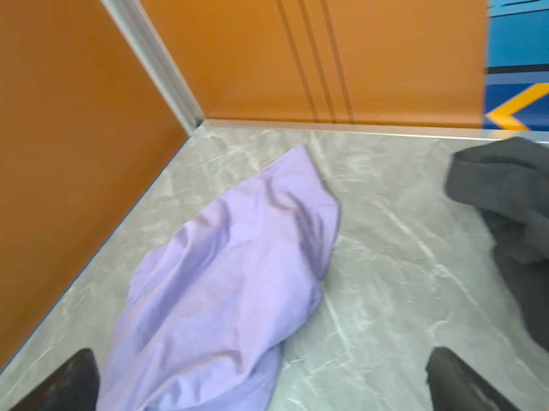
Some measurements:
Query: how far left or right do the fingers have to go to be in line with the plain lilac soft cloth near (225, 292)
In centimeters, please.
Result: 4.5 cm left
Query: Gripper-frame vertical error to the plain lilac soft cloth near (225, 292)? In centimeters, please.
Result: 23.2 cm down
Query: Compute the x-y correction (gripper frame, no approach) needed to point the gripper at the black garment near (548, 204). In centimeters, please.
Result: 27.0 cm right / 7.5 cm down
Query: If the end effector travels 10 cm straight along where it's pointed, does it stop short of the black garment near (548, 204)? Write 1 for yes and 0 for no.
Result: 1
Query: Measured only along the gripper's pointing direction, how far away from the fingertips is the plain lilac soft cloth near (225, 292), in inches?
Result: 10.2 in
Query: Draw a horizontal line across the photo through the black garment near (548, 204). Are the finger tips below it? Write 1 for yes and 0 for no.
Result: 1
